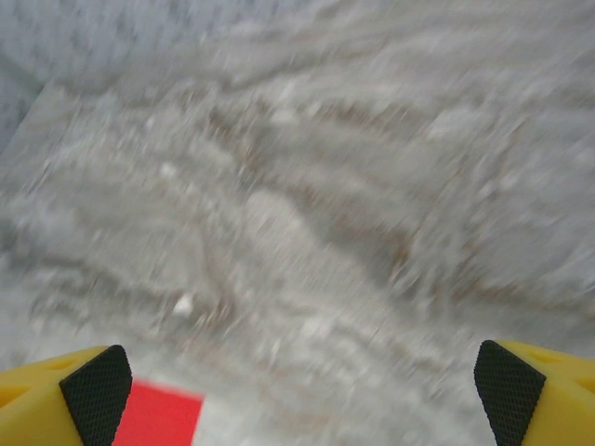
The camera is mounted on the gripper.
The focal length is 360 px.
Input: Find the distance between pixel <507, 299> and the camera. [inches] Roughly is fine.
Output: 9 in
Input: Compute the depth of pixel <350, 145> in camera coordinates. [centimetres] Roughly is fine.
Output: 34 cm
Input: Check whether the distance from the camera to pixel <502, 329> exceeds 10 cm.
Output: yes
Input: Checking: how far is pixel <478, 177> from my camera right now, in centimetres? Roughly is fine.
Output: 28 cm
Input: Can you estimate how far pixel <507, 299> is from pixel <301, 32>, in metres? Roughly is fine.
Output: 0.39 m
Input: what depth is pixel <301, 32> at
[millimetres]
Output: 457 mm
